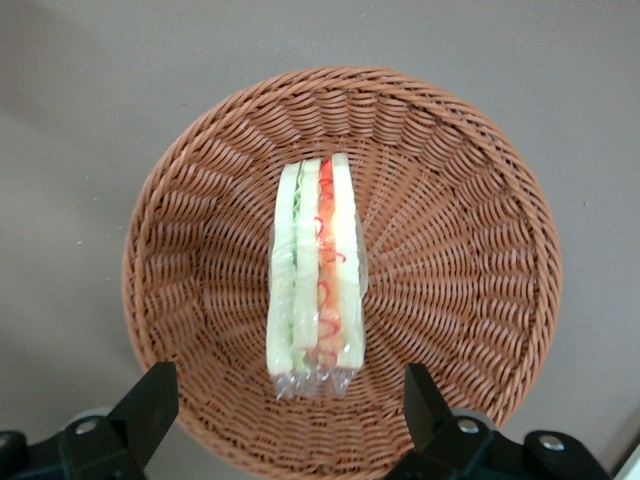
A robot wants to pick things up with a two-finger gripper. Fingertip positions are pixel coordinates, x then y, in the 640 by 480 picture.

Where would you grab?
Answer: [[235, 298], [395, 304]]

